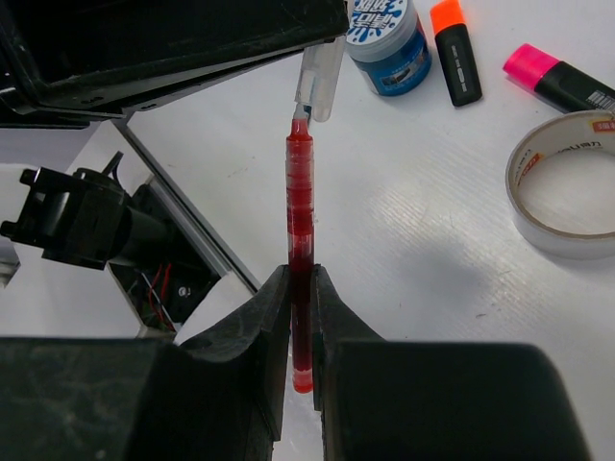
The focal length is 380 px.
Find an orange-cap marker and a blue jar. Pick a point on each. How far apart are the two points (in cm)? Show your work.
Orange-cap marker: at (454, 43), depth ≈ 32.1 cm
Blue jar: at (385, 40), depth ≈ 29.5 cm
Offset across the image ≈ 6.5 cm
Depth offset = 32.1 - 29.5 = 2.6 cm
Straight-line distance = sqrt(offset across the image^2 + depth offset^2) = sqrt(6.5^2 + 2.6^2) = 7.0 cm
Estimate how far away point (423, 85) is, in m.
0.34
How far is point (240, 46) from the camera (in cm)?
10.0
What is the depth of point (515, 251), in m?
0.27
